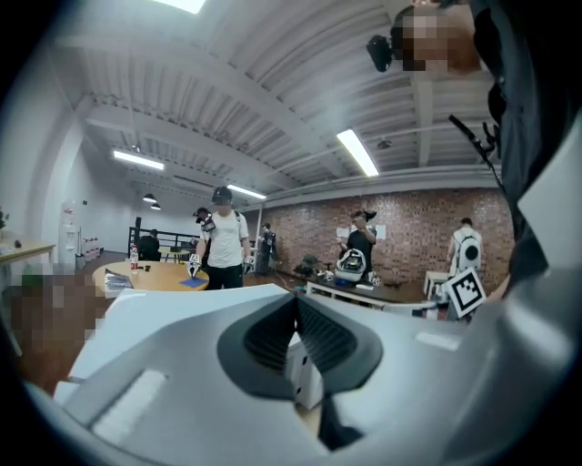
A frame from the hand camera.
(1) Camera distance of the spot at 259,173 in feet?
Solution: 9.9 feet.
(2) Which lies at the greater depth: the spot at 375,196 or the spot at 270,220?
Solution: The spot at 270,220.
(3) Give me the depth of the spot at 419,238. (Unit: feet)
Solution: 6.7 feet.
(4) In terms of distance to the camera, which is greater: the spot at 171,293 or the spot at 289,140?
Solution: The spot at 289,140.
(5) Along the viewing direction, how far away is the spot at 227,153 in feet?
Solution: 8.0 feet.
